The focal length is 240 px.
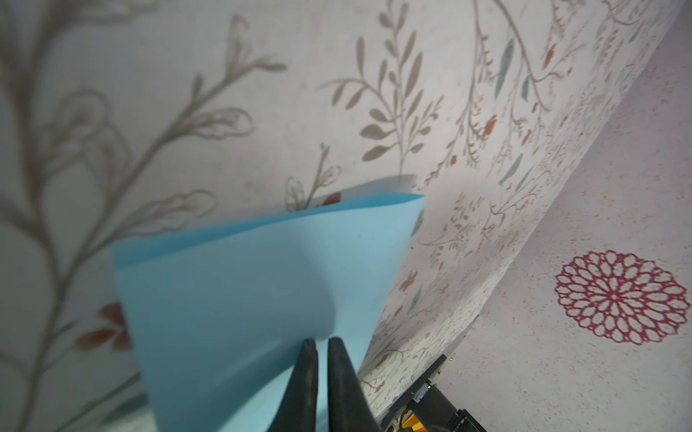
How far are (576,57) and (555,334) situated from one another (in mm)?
649

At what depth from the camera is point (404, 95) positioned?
0.074m

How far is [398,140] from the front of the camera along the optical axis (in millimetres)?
82

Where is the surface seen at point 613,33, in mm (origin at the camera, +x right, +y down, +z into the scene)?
(225, -131, 189)

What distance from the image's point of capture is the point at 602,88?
267mm

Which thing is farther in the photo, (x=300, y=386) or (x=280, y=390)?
(x=280, y=390)

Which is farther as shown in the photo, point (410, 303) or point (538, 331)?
point (538, 331)

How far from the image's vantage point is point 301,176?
0.064 meters

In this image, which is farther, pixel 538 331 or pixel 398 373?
pixel 538 331

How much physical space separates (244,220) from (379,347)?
171mm

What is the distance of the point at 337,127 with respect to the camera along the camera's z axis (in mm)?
64

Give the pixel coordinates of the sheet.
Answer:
(243, 280)

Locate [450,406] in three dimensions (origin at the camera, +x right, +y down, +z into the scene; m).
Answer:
(0.223, 0.321, 0.429)

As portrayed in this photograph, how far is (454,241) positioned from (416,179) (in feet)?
0.345

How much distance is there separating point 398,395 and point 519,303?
0.429 m

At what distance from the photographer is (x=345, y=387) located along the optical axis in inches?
2.64

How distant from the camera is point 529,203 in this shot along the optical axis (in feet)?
1.066

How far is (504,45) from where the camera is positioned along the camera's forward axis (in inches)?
3.81
